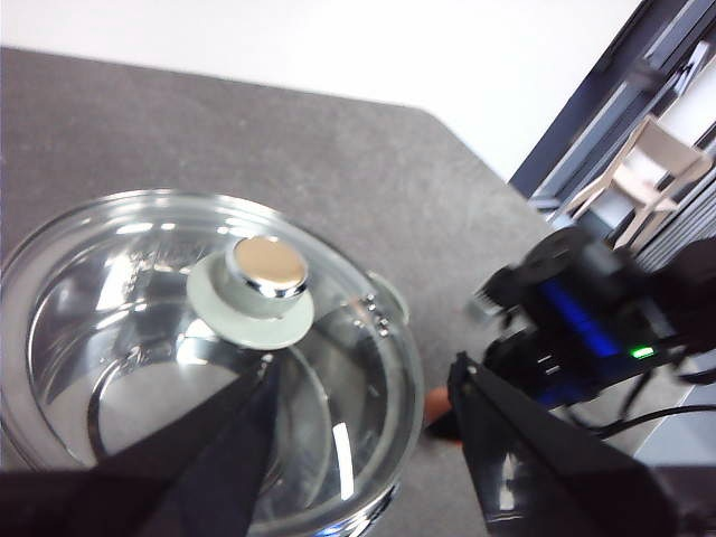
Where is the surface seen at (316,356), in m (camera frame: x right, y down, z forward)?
(-0.039, 0.068, 0.394)

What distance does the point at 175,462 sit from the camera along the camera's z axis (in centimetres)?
8.1

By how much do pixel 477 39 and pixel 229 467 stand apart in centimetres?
118.3

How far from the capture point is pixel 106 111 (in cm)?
61.5

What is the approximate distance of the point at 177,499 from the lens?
0.257 ft

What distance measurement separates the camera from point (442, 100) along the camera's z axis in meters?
1.210

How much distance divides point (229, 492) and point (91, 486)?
0.145 ft

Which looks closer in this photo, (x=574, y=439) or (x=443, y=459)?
(x=574, y=439)

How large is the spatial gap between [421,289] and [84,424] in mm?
424

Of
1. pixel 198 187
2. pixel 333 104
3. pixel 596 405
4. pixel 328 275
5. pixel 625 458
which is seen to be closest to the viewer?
pixel 625 458

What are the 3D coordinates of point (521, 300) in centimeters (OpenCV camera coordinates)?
(11.1, 2.2, 36.3)

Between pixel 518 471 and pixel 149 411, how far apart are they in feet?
0.996

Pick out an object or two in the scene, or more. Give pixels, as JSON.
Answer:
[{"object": "lid", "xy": [214, 337]}]

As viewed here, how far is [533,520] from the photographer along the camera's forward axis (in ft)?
0.291

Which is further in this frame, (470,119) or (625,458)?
(470,119)

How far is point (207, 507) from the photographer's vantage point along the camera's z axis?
0.089 meters

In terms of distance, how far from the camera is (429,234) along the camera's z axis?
76.3 cm

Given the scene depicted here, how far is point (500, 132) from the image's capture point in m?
1.469
